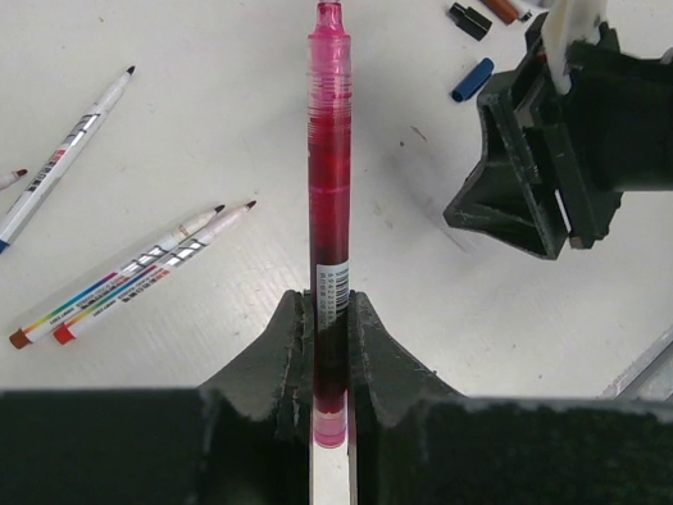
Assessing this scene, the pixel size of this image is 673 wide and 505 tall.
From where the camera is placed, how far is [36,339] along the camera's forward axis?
267 mm

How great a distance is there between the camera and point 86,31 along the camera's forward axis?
0.306 meters

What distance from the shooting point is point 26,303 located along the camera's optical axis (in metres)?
0.274

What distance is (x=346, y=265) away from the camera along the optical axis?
0.124 metres

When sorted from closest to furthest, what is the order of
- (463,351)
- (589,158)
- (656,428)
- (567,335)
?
(656,428), (589,158), (463,351), (567,335)

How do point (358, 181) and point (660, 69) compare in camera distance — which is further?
point (358, 181)

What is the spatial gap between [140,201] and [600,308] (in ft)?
1.102

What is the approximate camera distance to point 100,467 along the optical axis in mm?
31

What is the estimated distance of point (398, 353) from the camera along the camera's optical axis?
0.096m

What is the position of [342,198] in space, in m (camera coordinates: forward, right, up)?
(0.116, 0.001, 0.013)

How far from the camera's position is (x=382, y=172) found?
13.68 inches

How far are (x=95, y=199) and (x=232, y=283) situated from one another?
9.4 centimetres

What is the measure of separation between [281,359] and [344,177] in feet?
0.145

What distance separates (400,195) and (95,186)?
0.638ft

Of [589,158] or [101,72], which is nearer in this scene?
[589,158]

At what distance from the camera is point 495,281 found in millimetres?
359

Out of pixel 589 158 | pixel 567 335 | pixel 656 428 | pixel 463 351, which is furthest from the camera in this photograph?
pixel 567 335

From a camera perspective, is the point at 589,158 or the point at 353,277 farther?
the point at 353,277

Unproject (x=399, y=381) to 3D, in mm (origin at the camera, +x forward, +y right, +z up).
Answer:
(82, 10, -21)

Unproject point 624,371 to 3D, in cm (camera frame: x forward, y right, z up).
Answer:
(37.8, 21.7, -8.9)

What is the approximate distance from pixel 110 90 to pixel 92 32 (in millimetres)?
43

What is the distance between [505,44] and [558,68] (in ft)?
0.716

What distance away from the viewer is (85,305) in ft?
0.905
